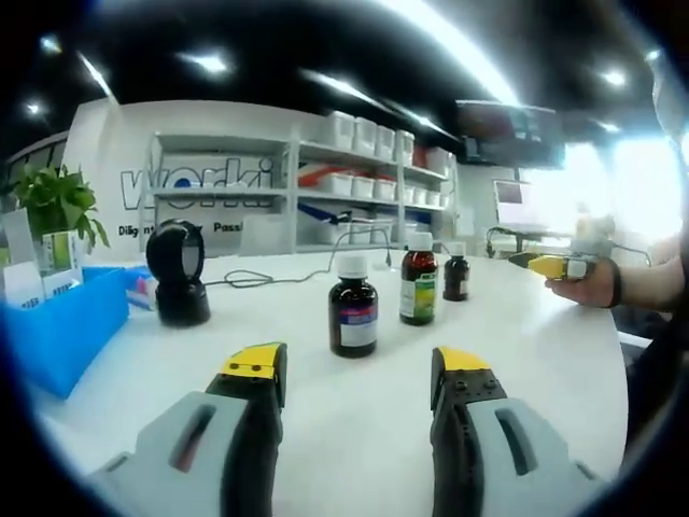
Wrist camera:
<question>Which one is more in the foreground, the spot at (481, 318) or the spot at (279, 289)?
[1] the spot at (481, 318)
[2] the spot at (279, 289)</question>
<answer>1</answer>
<question>Say which is more distant from the camera: the spot at (342, 353) or the spot at (247, 316).
[1] the spot at (247, 316)
[2] the spot at (342, 353)</question>
<answer>1</answer>
<question>Where along the depth axis is the spot at (359, 279), counting from the camera?
[1] 0.36 m
[2] 0.23 m
[3] 0.93 m
[4] 0.58 m</question>
<answer>2</answer>
<question>depth from camera for the spot at (519, 378)
[1] 0.04 m
[2] 0.15 m
[3] 0.07 m
[4] 0.02 m</question>
<answer>2</answer>
